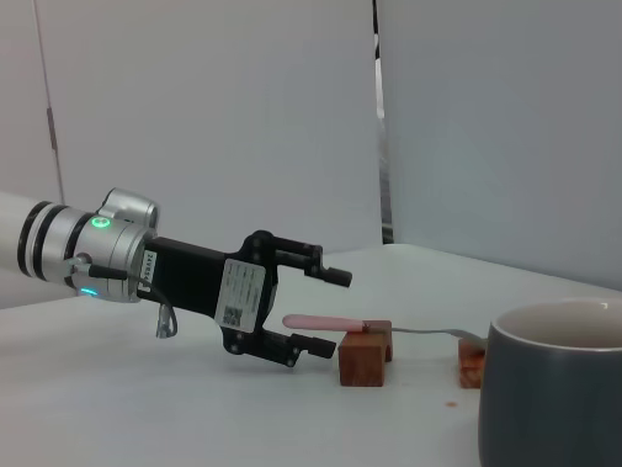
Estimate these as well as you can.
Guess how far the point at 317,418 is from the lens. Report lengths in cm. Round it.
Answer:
~46 cm
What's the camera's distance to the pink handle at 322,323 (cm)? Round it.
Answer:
~54 cm
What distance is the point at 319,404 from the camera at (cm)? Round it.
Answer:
~48 cm
